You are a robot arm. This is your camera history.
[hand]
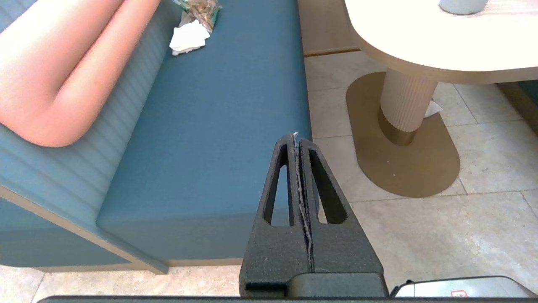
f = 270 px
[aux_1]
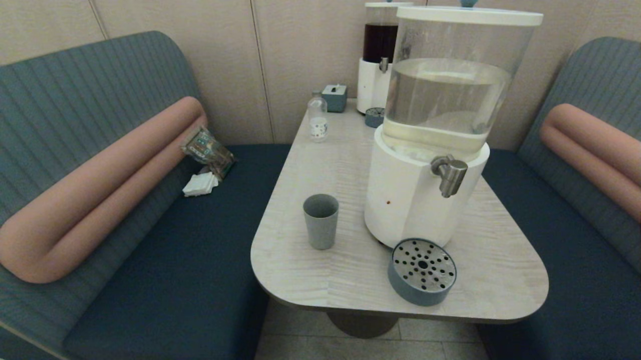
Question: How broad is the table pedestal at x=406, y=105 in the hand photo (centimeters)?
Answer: roughly 40.2 cm

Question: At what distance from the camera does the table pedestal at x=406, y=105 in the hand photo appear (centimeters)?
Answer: roughly 100.3 cm

